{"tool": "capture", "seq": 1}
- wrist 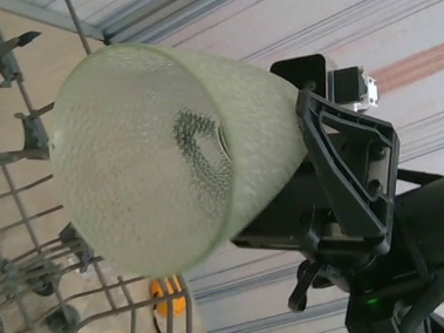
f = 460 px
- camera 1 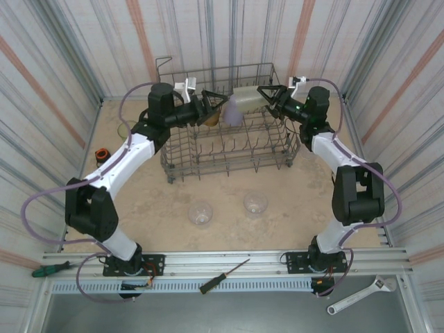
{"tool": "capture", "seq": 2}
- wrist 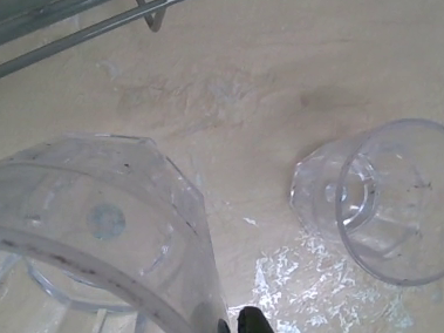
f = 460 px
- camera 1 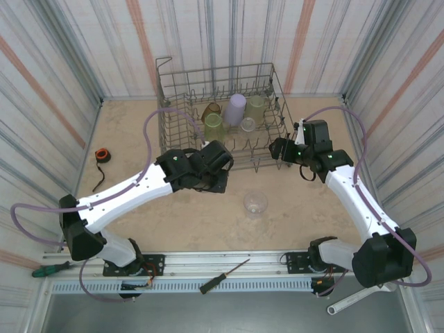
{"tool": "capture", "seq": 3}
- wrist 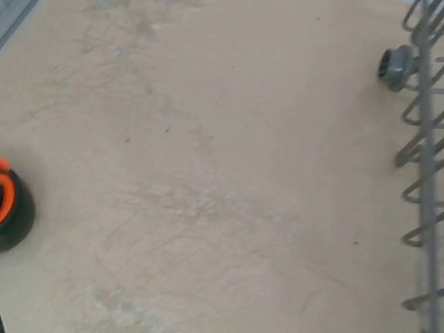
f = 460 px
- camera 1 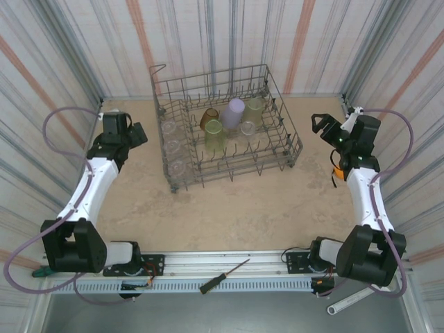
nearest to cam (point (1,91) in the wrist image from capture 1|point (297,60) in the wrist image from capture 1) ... Point (297,60) in the wrist image from capture 1
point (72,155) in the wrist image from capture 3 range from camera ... 32.4 cm
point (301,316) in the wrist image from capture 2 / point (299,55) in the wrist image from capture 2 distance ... 17.6 cm
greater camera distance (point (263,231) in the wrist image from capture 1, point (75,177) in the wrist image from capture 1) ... Point (263,231) in the wrist image from capture 1
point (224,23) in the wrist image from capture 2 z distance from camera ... 29.8 cm
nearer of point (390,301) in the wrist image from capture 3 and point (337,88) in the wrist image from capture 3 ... Point (390,301) in the wrist image from capture 3
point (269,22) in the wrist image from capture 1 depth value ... 71.9 cm
